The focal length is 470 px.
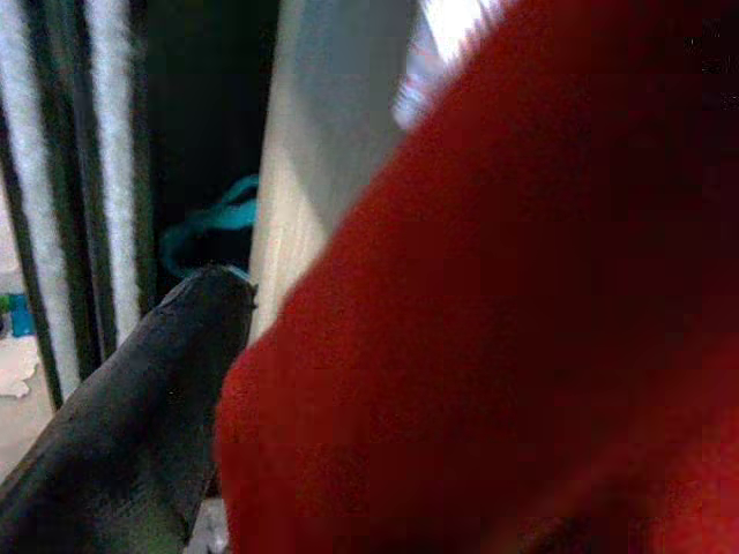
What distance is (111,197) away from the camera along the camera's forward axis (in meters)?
0.20

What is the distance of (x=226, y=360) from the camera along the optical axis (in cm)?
8.0

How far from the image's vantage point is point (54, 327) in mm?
261

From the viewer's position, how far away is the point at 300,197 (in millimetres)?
332

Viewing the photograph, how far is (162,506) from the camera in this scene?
64 millimetres

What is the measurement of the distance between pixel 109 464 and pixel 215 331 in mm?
25

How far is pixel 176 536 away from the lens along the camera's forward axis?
0.225ft

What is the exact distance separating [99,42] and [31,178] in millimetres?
79

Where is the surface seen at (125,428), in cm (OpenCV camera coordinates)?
(-3.0, 1.9, 5.8)

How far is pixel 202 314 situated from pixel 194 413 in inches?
0.61

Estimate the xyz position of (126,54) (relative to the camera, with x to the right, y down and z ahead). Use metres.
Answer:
(-0.089, -0.081, 0.174)

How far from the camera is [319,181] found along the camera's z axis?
33.2 centimetres

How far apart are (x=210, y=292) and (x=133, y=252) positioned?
0.542ft

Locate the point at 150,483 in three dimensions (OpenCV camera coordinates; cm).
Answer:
(-2.8, 2.7, 6.1)

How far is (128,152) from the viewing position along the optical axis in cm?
19.5

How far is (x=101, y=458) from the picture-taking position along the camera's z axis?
5.5cm
